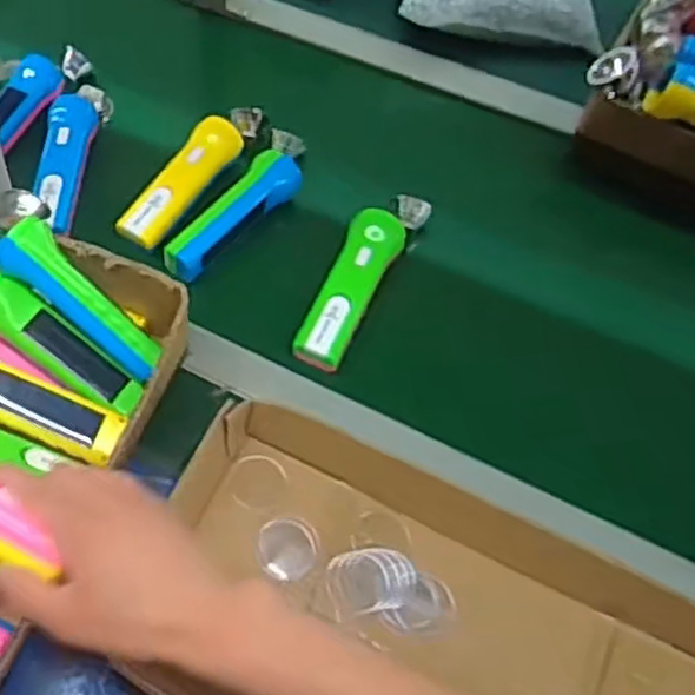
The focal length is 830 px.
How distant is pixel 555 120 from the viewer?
0.895 m

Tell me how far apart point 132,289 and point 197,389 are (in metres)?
0.107

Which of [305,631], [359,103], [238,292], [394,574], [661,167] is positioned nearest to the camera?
[305,631]

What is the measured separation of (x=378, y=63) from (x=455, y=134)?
12.2 centimetres

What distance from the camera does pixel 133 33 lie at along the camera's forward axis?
3.304 feet

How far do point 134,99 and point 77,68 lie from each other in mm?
220

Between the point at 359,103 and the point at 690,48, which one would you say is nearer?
the point at 690,48

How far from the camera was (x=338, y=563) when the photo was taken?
0.634 m

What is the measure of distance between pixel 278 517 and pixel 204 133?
0.374m

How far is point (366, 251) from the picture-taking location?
2.460 ft

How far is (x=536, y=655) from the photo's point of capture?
65.5 cm

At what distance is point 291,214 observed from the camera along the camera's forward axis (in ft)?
2.592

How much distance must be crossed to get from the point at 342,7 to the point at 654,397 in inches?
22.08

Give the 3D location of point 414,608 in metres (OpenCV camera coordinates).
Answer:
(0.042, 0.187, 0.640)

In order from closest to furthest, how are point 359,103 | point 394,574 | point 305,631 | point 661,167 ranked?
point 305,631 → point 394,574 → point 661,167 → point 359,103

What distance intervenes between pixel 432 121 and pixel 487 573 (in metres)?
0.531

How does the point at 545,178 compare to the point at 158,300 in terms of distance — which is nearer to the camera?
the point at 158,300

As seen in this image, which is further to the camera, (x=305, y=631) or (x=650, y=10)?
(x=650, y=10)

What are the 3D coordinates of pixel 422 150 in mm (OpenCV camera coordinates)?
(82, -241, 1014)

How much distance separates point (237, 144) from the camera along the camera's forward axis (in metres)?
0.803

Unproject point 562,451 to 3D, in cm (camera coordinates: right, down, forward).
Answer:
(24.9, 12.1, 109.5)

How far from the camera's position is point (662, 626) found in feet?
2.101

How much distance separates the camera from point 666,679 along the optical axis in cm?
63.9
